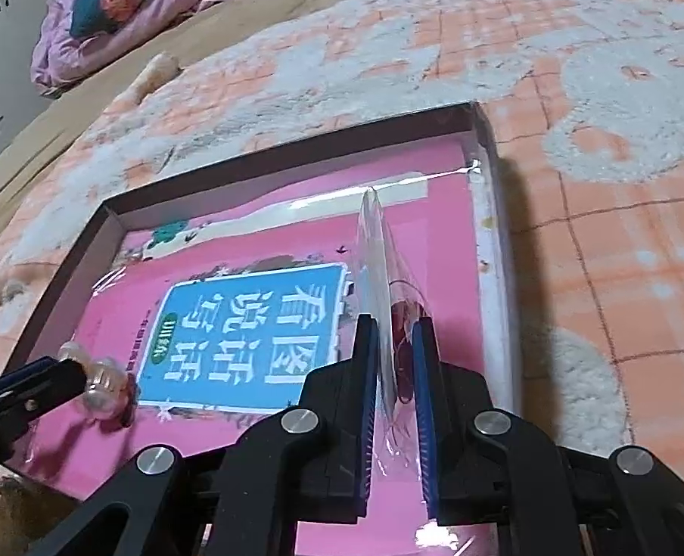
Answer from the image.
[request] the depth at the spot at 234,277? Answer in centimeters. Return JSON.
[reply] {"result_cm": 26.9}
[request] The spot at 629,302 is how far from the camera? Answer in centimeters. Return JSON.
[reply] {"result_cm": 16.1}
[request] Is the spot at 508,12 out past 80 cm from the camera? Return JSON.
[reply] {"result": false}
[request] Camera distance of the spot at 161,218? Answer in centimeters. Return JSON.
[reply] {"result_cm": 34.7}
